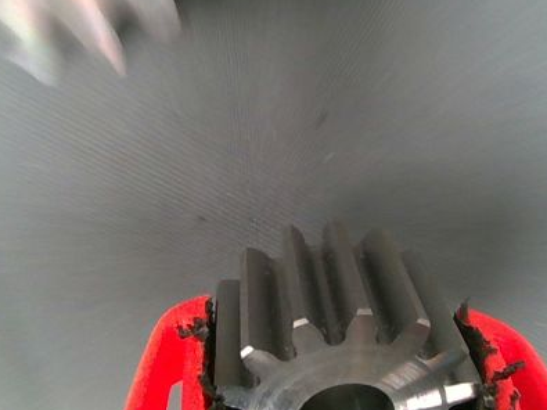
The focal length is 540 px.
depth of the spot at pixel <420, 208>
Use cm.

12.7 cm from the camera.

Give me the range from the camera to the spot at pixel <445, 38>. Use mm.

I'd estimate 107 mm.

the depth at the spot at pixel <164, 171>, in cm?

12.0 cm from the camera.

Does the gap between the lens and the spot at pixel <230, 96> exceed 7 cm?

yep

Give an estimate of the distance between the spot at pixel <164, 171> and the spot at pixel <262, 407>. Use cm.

It comes to 6.0 cm.

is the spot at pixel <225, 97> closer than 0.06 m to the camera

nope

